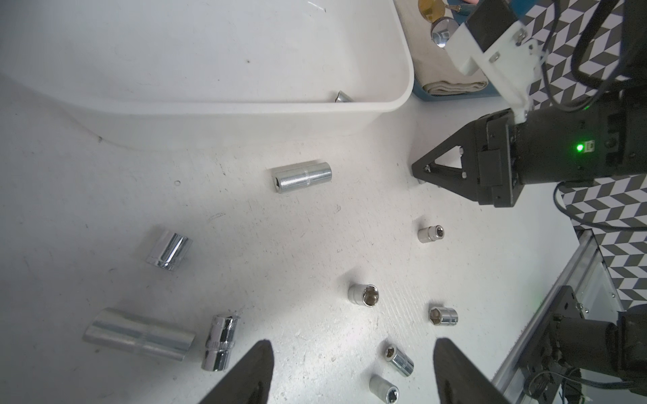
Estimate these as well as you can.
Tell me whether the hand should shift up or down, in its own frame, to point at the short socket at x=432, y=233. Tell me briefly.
It's down.
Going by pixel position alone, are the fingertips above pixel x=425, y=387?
Yes.
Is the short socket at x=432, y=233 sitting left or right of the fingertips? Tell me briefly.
Right, that's it.
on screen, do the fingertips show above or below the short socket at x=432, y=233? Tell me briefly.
The fingertips appear below the short socket at x=432, y=233 in the picture.
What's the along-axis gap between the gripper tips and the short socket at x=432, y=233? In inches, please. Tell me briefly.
The short socket at x=432, y=233: 5.4 inches.
